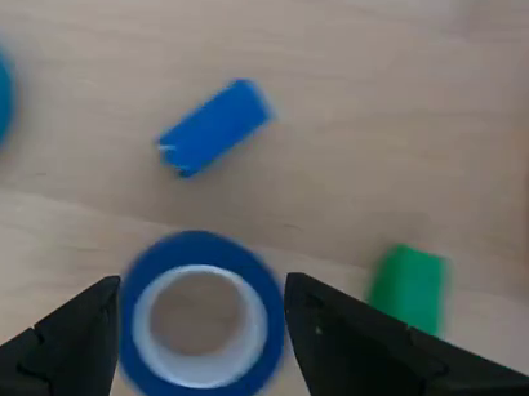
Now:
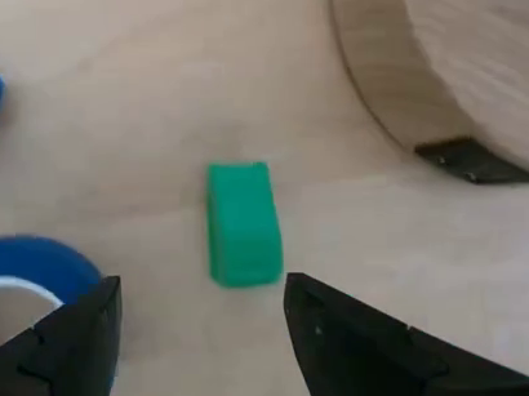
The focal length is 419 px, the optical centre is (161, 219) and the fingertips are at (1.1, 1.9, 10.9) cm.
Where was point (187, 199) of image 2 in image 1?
[362, 261]
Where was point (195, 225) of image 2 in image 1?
[361, 285]
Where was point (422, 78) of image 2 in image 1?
out of view
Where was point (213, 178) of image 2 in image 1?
[398, 255]
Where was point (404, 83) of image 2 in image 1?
out of view
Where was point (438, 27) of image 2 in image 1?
out of view
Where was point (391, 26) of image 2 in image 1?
out of view
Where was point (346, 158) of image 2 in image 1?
[508, 282]
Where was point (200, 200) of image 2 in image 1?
[372, 265]
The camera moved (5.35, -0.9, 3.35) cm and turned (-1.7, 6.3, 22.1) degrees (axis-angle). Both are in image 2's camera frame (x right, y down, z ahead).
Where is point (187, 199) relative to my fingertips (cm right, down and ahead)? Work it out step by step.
Same point in image 1: (362, 261)
Lens distortion: small
Without the rotation = (362, 261) rotated by (1.7, -6.3, -22.1) degrees = (308, 181)
Disparity in x = 308 - 187 = 121 px
Pixels from centre = 308 - 161 = 147 px
Depth = (focal length * move right - pixels from centre * move ahead) / disparity = (419 * 5.35 - 147 * 3.35) / 121 = (2241.65 - 492.45) / 121 = 1749.2 / 121 = 14.5 cm
Right of the camera = (x - centre x) * depth / focal length = (187 - 161) * 14.5 / 419 = 0.9 cm
Down from the camera = (y - centre y) * depth / focal length = (199 - 219) * 14.5 / 419 = -0.7 cm
Offset = (right, down, depth) - fingertips = (0.9, -0.7, 14.5) - (1.1, 1.9, 10.9) = (-0.2, -2.6, 3.6) cm
Between the fingers? no
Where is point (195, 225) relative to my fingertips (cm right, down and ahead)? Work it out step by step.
Same point in image 1: (361, 285)
Lens distortion: small
Without the rotation = (361, 285) rotated by (1.7, -6.3, -22.1) degrees = (315, 202)
Disparity in x = 315 - 195 = 120 px
Pixels from centre = 315 - 161 = 154 px
Depth = (focal length * move right - pixels from centre * move ahead) / disparity = (419 * 5.35 - 154 * 3.35) / 120 = (2241.65 - 515.9) / 120 = 1725.75 / 120 = 14.4 cm
Right of the camera = (x - centre x) * depth / focal length = (195 - 161) * 14.4 / 419 = 1.2 cm
Down from the camera = (y - centre y) * depth / focal length = (225 - 219) * 14.4 / 419 = 0.2 cm
Offset = (right, down, depth) - fingertips = (1.2, 0.2, 14.4) - (1.1, 1.9, 10.9) = (0.1, -1.7, 3.5) cm
Between the fingers? no
